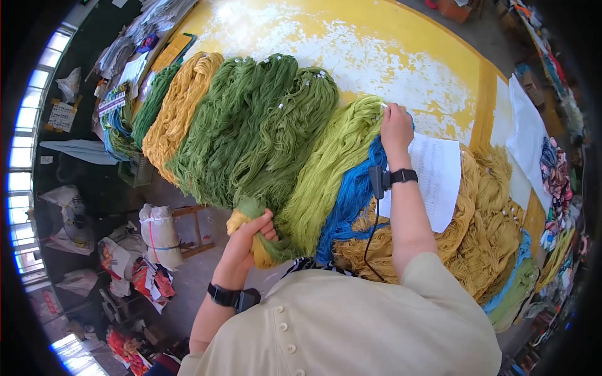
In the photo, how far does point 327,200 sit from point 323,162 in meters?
0.106

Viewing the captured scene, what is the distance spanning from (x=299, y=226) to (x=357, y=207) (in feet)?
0.562

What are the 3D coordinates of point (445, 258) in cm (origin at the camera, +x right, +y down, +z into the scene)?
(43.0, 20.7, 44.2)

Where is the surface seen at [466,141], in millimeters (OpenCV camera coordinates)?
(623, -187, 522)

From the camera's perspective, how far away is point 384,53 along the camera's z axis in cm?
55.0

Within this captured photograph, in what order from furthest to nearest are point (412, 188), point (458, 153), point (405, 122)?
point (458, 153), point (405, 122), point (412, 188)

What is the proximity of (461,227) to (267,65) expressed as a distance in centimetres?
78.1

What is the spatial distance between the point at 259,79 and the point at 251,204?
0.397m

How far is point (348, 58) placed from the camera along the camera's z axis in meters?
0.568

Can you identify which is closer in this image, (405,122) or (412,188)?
(412,188)

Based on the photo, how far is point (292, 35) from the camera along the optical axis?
58.9 centimetres

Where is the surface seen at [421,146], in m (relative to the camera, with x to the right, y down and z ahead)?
(0.342, -0.128, 0.476)

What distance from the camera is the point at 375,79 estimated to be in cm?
55.9

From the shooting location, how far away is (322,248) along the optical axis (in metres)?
0.549

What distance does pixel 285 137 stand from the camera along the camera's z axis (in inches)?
20.02

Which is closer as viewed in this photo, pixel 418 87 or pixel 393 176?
pixel 393 176

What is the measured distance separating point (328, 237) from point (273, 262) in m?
0.210

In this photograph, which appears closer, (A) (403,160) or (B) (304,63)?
(A) (403,160)

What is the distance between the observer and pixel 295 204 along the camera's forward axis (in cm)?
54.4

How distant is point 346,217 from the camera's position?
0.541m

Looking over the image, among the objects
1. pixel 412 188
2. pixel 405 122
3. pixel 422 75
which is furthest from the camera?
pixel 422 75

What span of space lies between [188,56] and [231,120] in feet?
2.037

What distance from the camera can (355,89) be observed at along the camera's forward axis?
1.884 feet
